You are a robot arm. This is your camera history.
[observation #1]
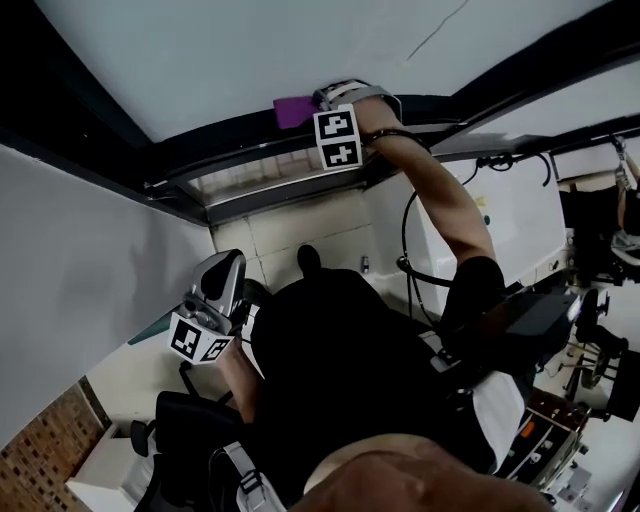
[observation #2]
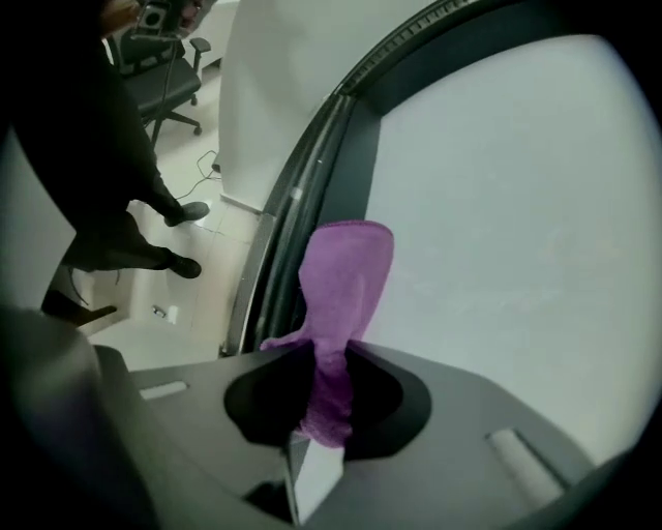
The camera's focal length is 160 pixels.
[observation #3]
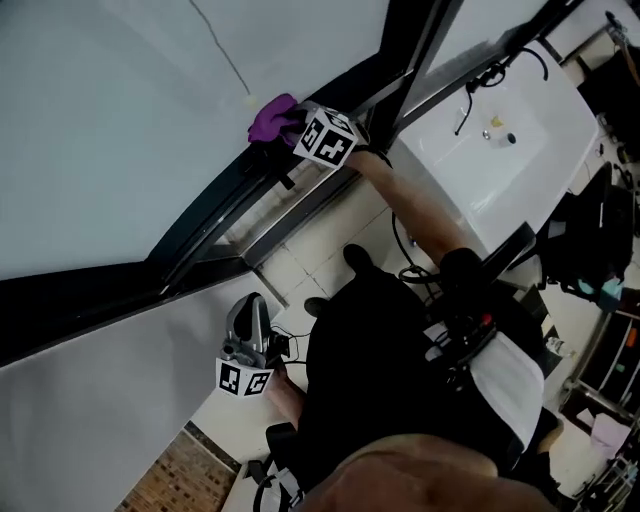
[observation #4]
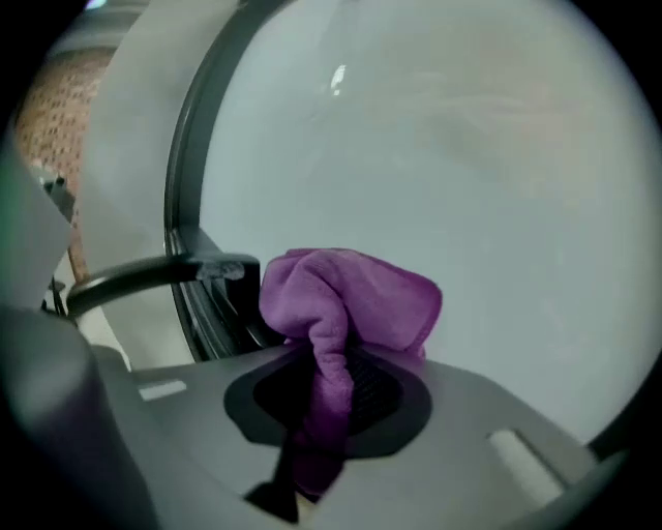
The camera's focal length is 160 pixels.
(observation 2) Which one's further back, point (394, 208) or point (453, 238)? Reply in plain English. Point (394, 208).
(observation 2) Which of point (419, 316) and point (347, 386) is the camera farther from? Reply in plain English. Point (419, 316) lies farther out.
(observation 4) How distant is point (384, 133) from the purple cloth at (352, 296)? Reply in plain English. About 117 millimeters, straight-line.
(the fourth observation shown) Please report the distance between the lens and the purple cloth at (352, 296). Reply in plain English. Somewhere near 95 millimeters.
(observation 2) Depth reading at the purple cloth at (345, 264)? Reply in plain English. About 103 millimeters from the camera.
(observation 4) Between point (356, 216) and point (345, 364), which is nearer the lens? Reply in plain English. Point (345, 364) is closer to the camera.
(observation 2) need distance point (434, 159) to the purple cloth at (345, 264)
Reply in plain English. Around 141 millimeters, point to point.
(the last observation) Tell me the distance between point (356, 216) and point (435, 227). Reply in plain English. About 57 millimeters apart.
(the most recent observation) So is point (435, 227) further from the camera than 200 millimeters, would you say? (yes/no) No
